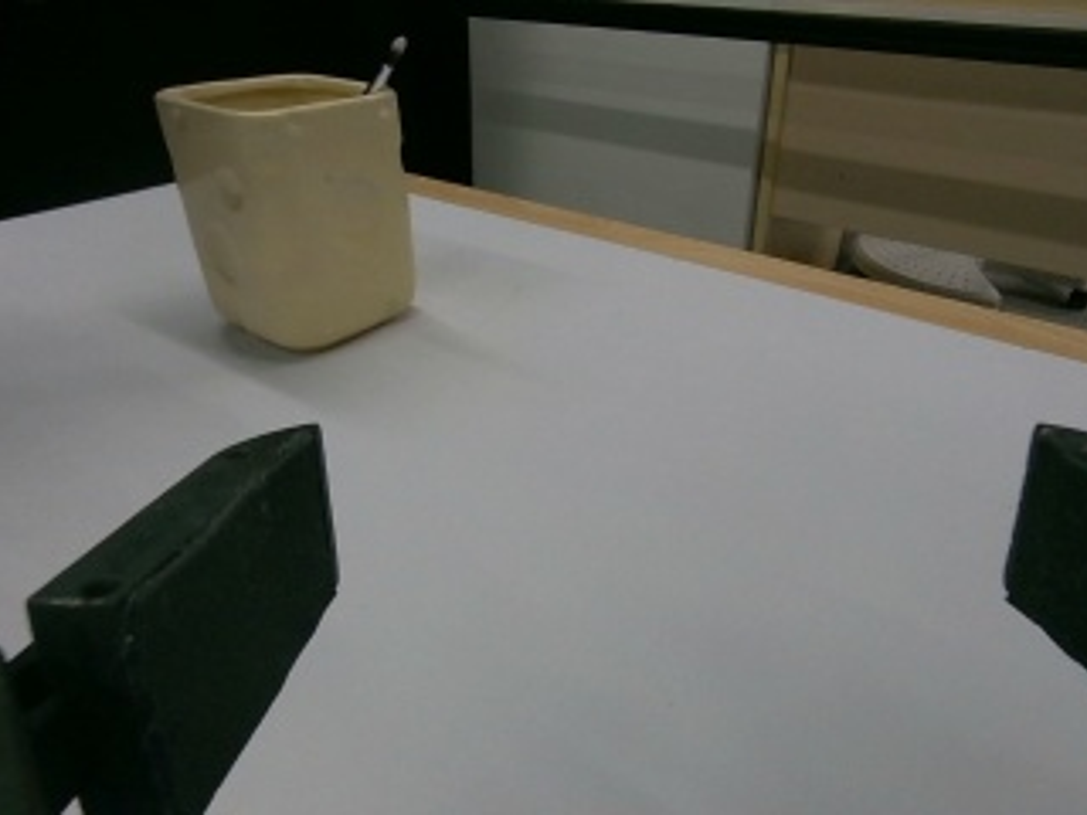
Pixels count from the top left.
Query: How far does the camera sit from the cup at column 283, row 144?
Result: 0.294 m
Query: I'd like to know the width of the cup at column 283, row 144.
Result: 0.099 m
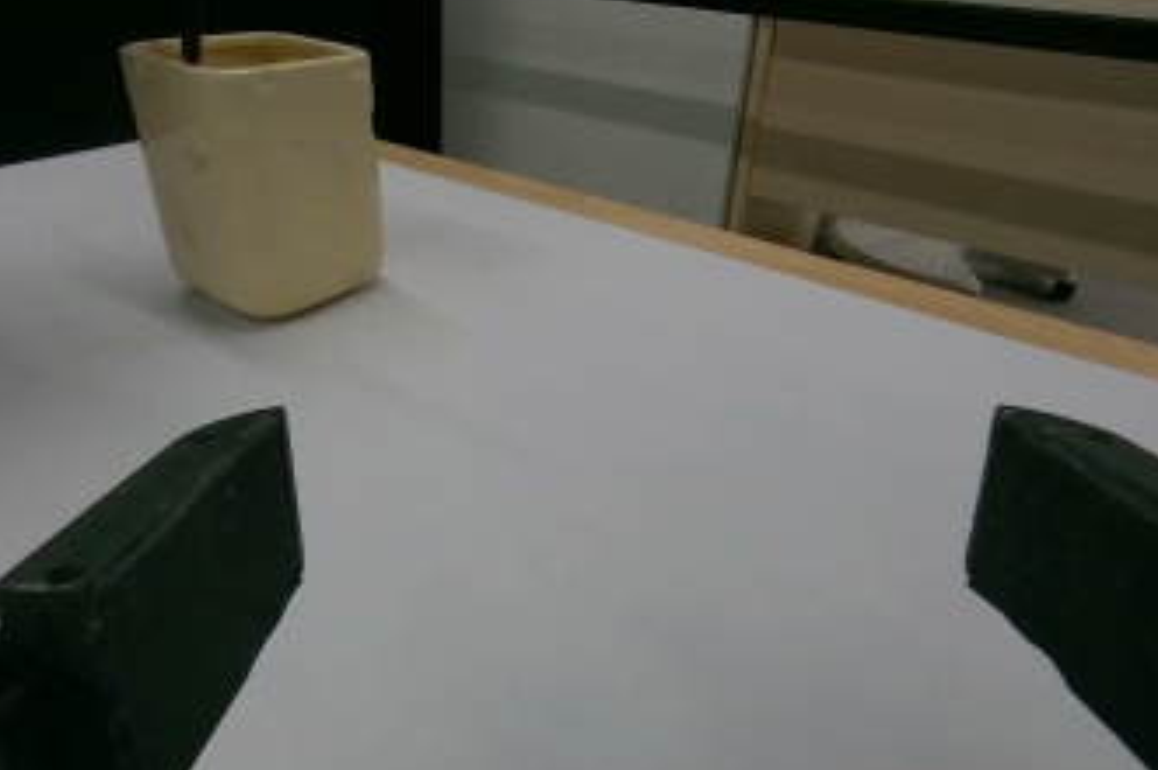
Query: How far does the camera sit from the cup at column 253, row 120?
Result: 0.296 m
